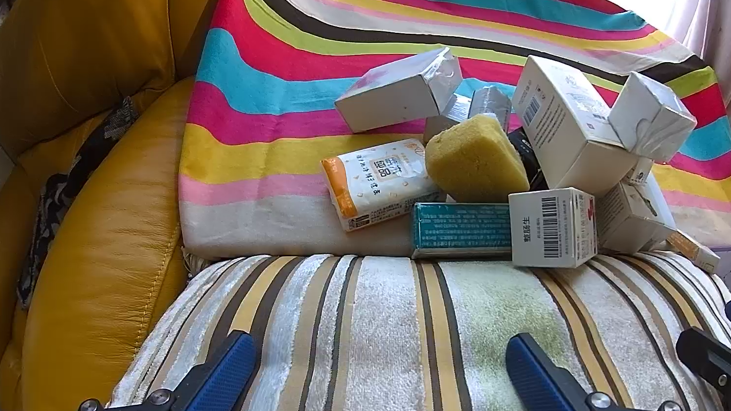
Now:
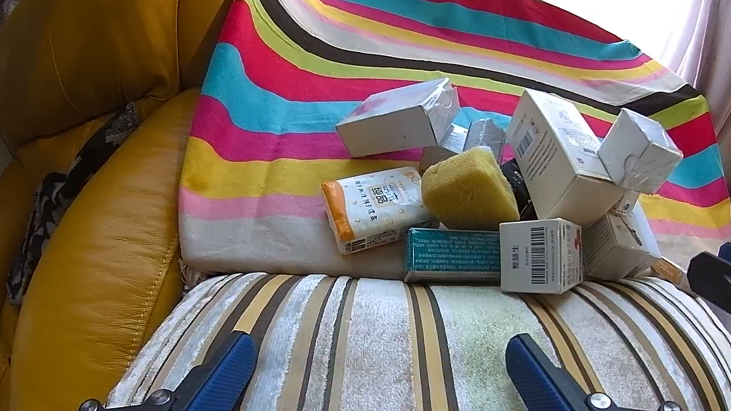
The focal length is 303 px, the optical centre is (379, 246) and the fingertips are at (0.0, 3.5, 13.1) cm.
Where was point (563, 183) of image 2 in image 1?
[574, 149]
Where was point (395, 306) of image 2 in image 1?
[401, 286]
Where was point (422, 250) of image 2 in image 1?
[429, 226]
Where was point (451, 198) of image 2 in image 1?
[456, 167]
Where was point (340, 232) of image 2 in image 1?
[343, 208]
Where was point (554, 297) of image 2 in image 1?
[568, 272]
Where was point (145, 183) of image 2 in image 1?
[145, 174]
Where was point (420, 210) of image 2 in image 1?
[425, 181]
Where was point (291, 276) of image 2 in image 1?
[294, 257]
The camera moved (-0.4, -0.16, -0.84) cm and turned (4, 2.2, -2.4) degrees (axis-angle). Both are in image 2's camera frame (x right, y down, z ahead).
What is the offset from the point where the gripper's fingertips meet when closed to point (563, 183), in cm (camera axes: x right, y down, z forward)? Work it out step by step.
In image 1: (574, 149)
Lens distortion: too large to triangulate
Estimated depth ~ 15.7 cm
Right of the camera ~ 11.2 cm
Down from the camera ~ -3.9 cm
Offset = (right, down, depth) - fingertips = (11.2, -3.9, 15.7) - (0.0, 3.5, 13.1) = (11.2, -7.4, 2.6) cm
Would closing now pinch that exact spot? no
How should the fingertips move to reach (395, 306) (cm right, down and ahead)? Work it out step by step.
In image 1: (401, 286)
Lens distortion: small
Corrected for the turn = (401, 286) rotated by (-4, -2.2, 2.4) degrees = (387, 308)
Disparity in x = 387 - 395 = -8 px, too small to triangulate
Estimated depth ~ 14.5 cm
Right of the camera = (x - centre x) * depth / focal length = (395 - 379) * 14.5 / 303 = 0.8 cm
Down from the camera = (y - centre y) * depth / focal length = (306 - 246) * 14.5 / 303 = 2.9 cm
Offset = (right, down, depth) - fingertips = (0.8, 2.9, 14.5) - (0.0, 3.5, 13.1) = (0.8, -0.6, 1.4) cm
Would closing now pinch that exact spot? no
